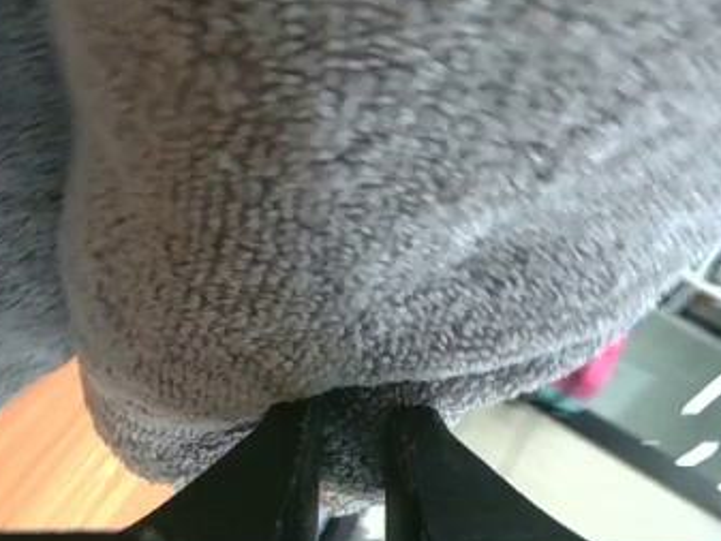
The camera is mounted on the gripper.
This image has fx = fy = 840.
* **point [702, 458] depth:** 401.3 cm.
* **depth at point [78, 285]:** 12.3 cm.
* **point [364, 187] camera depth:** 9.6 cm.
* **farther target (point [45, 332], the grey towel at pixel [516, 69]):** Point [45, 332].
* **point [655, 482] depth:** 400.3 cm.
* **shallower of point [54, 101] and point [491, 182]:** Point [491, 182].
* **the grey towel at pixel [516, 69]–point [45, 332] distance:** 11.0 cm.
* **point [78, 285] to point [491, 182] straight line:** 6.4 cm.
